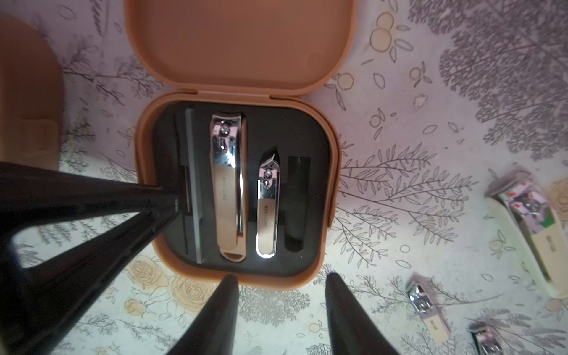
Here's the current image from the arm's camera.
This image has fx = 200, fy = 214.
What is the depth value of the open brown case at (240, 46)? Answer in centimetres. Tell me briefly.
It's roughly 9.9 cm from the lens.

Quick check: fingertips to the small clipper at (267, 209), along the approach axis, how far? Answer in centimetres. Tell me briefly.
Approx. 3.5 cm.

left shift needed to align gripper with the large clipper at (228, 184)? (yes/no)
Yes.

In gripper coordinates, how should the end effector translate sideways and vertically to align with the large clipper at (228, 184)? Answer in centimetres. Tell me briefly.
Go 3.0 cm left and 3.3 cm up.

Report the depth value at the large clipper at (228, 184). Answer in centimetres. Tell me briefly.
Approximately 11.2 cm.

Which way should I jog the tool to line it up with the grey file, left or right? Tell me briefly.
Left, no doubt.

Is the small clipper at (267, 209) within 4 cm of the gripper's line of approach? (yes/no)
Yes.

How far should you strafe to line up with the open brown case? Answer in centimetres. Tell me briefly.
Around 2.1 cm left.

